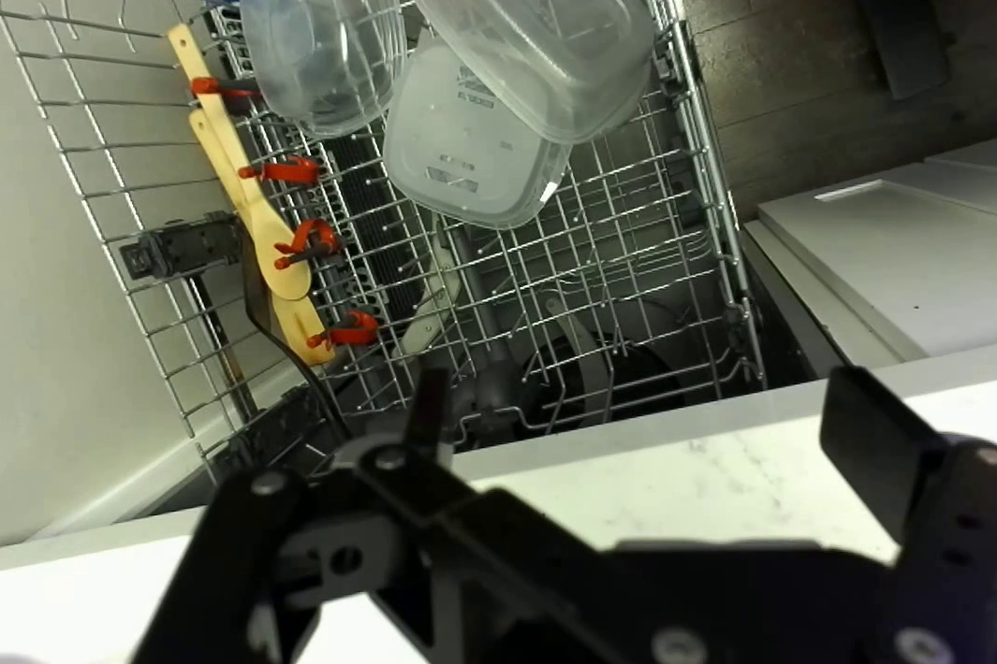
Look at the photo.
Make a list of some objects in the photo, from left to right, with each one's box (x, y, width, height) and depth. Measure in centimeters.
red plastic clip: [190, 77, 70, 19]; 68.2 cm
red plastic clip: [238, 157, 81, 28]; 67.4 cm
red plastic clip: [274, 219, 68, 51]; 70.0 cm
red plastic clip: [307, 310, 72, 38]; 72.5 cm
clear plastic container: [383, 37, 188, 192]; 59.1 cm

